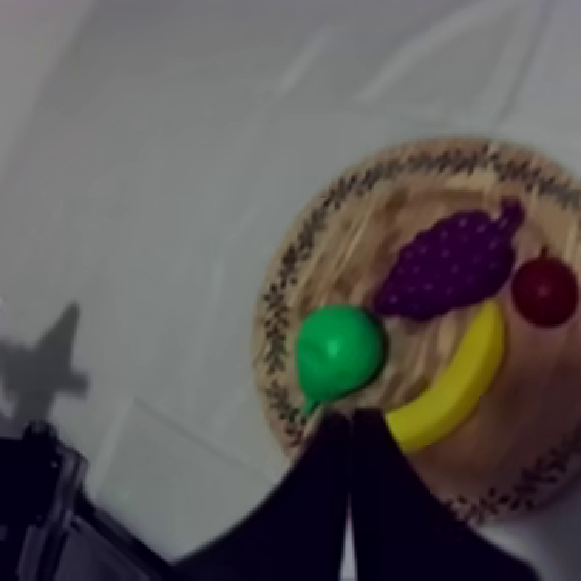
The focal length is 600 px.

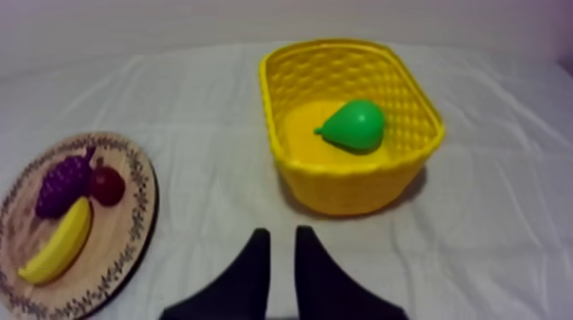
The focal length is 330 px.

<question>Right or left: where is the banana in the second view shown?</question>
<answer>left</answer>
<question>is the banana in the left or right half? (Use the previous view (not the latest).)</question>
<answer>right</answer>
